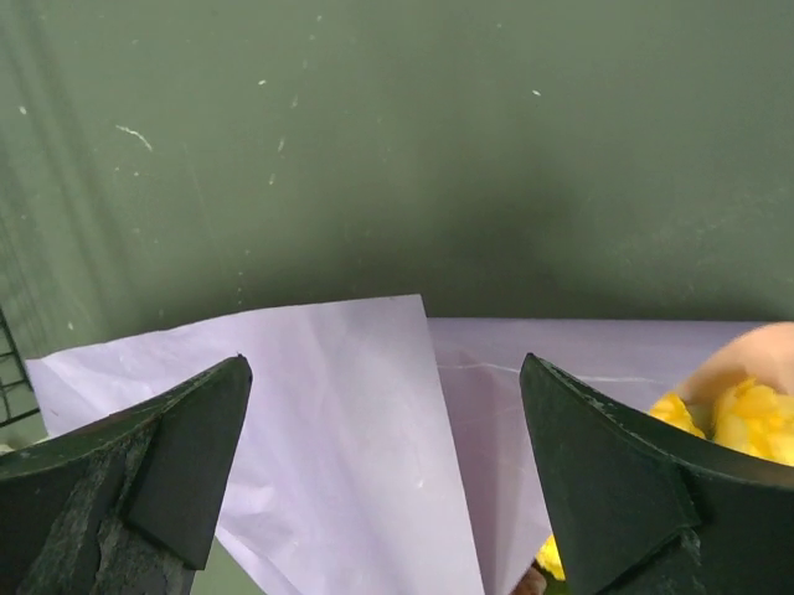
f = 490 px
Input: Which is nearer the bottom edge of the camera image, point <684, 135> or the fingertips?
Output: The fingertips are closer to the bottom edge than point <684, 135>.
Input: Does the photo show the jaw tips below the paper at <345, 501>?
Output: No.
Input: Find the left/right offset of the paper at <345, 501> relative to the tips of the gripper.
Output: About 18 millimeters to the left.
